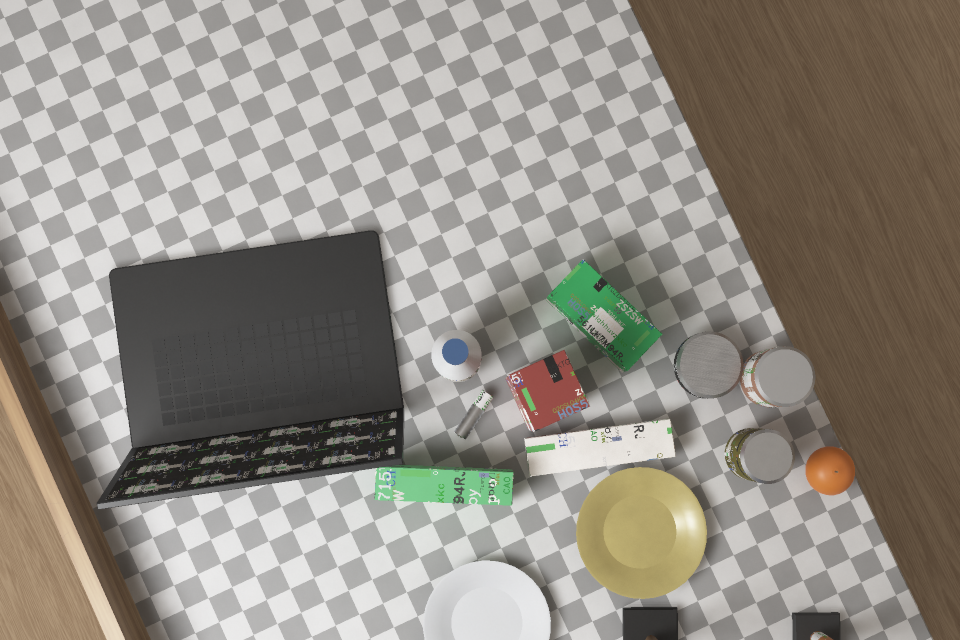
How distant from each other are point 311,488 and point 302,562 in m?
0.095

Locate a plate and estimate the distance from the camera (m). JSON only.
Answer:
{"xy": [641, 533], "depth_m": 1.899}

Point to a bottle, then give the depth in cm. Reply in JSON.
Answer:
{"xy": [456, 355], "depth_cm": 168.5}

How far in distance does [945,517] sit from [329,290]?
1.243 metres

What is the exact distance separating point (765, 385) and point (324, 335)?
0.558 meters

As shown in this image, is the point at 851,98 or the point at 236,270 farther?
the point at 851,98

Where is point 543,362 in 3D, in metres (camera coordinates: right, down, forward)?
(0.073, 0.049, 1.708)

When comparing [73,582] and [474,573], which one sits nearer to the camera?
[474,573]

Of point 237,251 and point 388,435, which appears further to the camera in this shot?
point 237,251

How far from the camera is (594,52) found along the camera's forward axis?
1.941 m

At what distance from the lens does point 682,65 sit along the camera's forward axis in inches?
102.55

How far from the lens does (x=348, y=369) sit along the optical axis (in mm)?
1903

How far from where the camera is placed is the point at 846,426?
2566 millimetres

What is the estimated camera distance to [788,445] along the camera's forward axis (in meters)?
1.788

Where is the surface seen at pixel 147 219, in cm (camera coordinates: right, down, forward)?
(-43.1, -13.0, 192.7)

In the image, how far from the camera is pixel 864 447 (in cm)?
256.3

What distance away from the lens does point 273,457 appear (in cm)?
176.4

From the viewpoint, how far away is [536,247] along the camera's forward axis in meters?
1.925

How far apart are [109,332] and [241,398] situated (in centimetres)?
19.3
